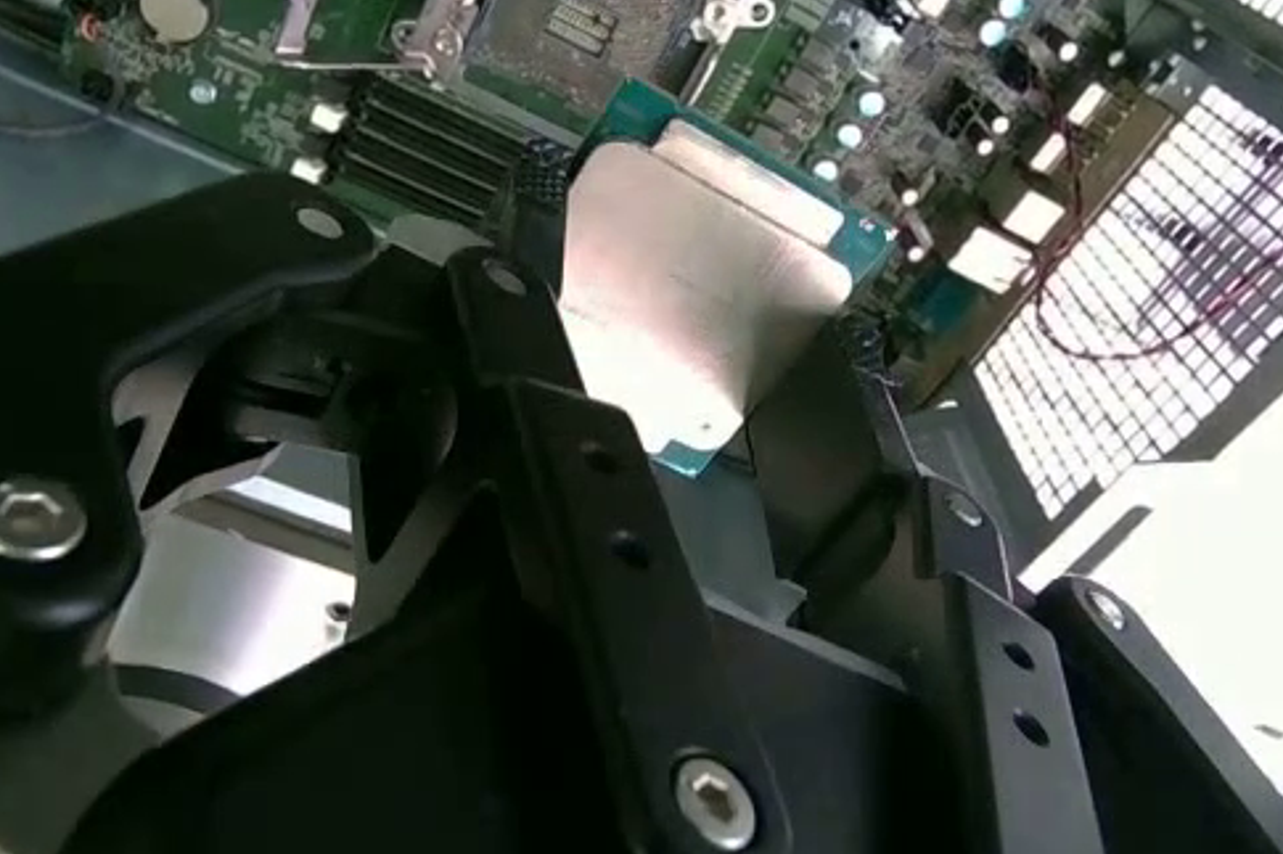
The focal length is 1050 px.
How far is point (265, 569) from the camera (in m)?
0.423
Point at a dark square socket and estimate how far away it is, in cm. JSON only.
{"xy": [583, 6], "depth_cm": 31.9}
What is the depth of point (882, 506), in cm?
12.4
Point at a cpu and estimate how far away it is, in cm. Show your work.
Pixel: (691, 276)
Edge pixels: (563, 208), (792, 356)
Size in the image = √((792 - 563)² + (356 - 208)²) = 273 px
Physical size ≈ 4.0 cm
Depth = focal length × physical size / size in the image = 1050 × 4.0 / 273 = 15.4 cm
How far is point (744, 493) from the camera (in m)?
0.340
